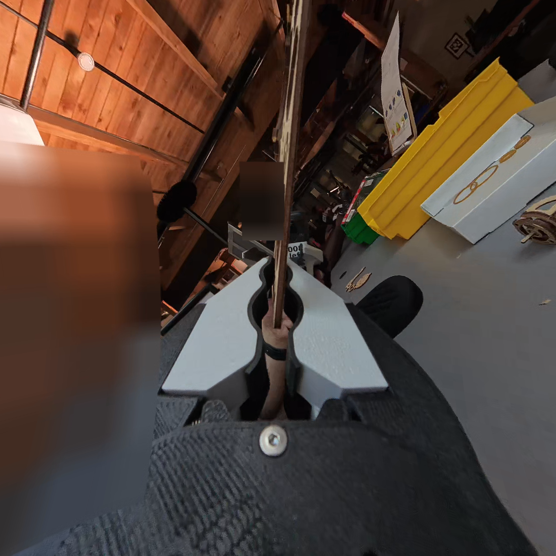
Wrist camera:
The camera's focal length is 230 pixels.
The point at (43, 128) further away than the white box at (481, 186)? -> yes
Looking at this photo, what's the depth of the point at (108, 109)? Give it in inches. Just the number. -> 99.8
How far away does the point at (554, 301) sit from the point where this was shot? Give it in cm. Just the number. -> 15.8
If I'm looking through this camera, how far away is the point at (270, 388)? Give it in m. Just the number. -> 0.359
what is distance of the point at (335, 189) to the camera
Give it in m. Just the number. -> 4.964
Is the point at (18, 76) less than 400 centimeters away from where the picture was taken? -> yes
